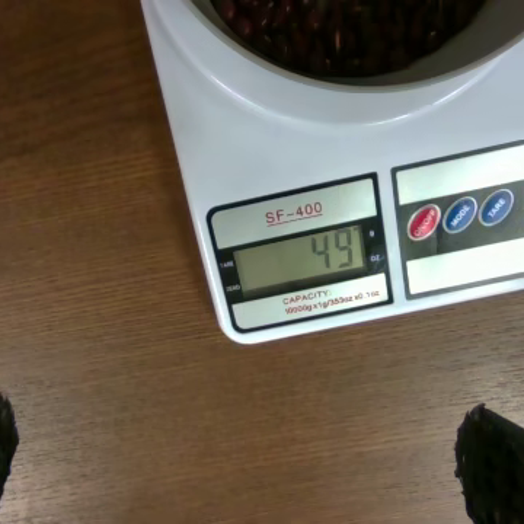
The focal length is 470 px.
1. Along the approach direction, how far must the gripper still advance to reach the red button at pixel (427, 217)? Roughly is fine.
Depth-wise, along the approach, the red button at pixel (427, 217) lies in front of the fingers by 107 millimetres.
2. In image space from the wrist cam, does the gripper go up or down toward the scale at pixel (384, 189)?
Going by the hand-eye camera, the hand must shift toward the scale at pixel (384, 189) up.
3. What is the lateral distance, with direction, from the gripper tips to the red button at pixel (427, 217)? Roughly is fine.
The off-center distance of the red button at pixel (427, 217) from the gripper centerline is 73 millimetres to the right.
4. Does the scale at pixel (384, 189) sit on the left-hand side of the gripper in this picture? Reply YES or NO.
NO
5. Determine if the end effector, advanced 240 millimetres along its pointing direction, would still be short of the scale at pixel (384, 189). Reply YES or NO.
NO
